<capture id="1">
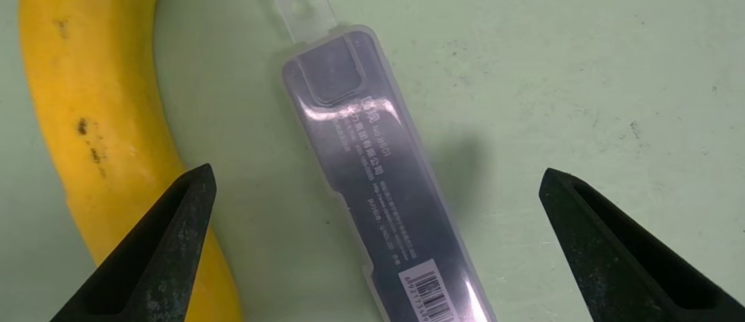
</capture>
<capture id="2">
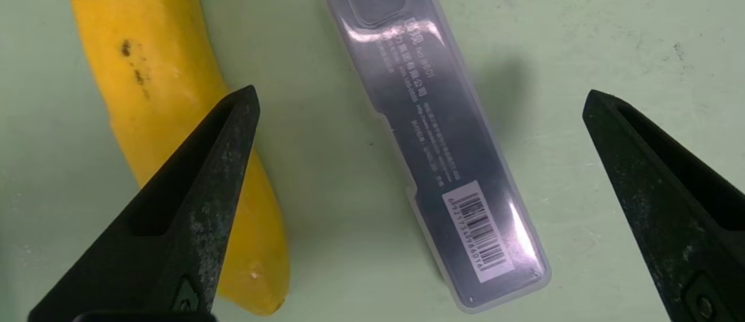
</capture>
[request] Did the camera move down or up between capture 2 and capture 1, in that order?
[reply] up
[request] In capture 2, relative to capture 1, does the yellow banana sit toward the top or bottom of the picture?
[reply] top
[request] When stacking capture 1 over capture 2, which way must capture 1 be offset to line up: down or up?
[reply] up
